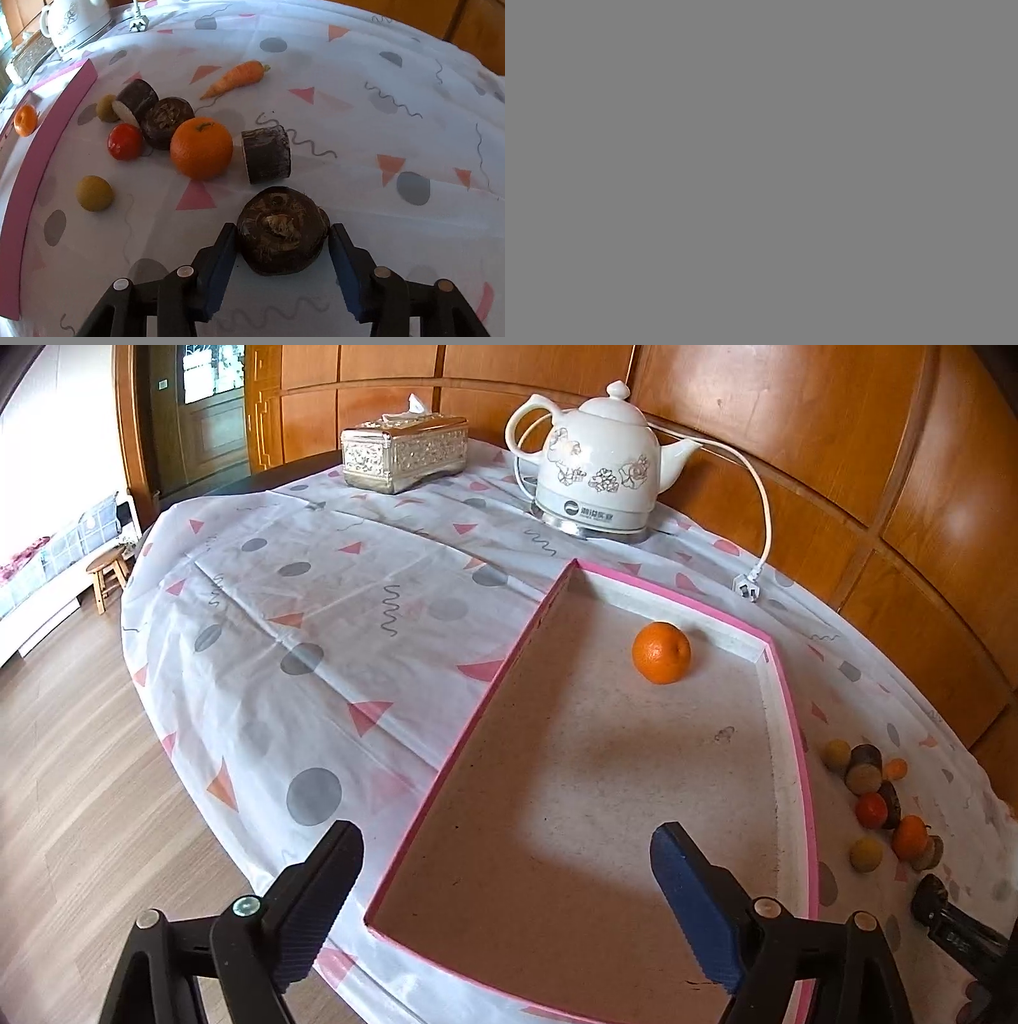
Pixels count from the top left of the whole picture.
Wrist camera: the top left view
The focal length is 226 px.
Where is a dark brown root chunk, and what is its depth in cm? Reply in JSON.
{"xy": [282, 235], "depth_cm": 10.1}
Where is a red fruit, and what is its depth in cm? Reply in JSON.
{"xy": [125, 141], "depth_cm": 12.7}
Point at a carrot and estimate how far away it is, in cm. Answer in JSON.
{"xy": [236, 82], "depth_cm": 18.5}
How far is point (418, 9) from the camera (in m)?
0.250
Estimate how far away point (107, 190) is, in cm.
11.6
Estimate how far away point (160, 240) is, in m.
0.114
